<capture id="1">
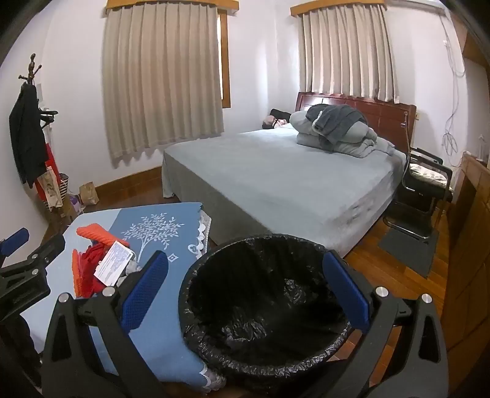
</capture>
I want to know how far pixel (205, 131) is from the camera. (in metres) It's about 2.33 m away.
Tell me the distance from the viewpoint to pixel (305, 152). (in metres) Estimated at 1.37 m.
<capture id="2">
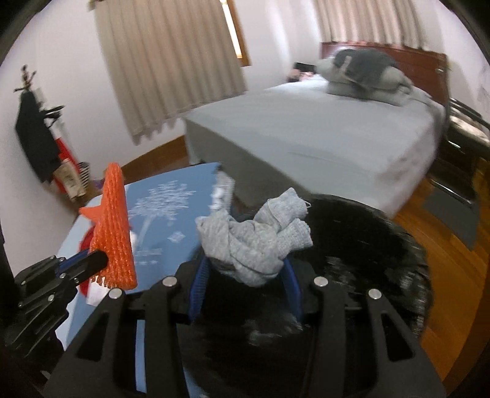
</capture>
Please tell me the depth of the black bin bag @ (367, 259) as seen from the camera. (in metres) The black bin bag @ (367, 259) sits about 0.26 m away.
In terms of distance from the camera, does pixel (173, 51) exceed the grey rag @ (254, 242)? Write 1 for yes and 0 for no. 1
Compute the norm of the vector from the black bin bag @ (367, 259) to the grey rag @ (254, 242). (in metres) Around 0.27 m, point to point.
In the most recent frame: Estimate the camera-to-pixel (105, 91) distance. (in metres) Close to 1.37 m.
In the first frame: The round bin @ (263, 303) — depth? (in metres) 0.41 m or so.
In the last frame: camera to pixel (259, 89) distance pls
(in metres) Around 2.31 m.
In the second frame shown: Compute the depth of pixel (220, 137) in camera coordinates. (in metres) About 0.94 m from the camera.
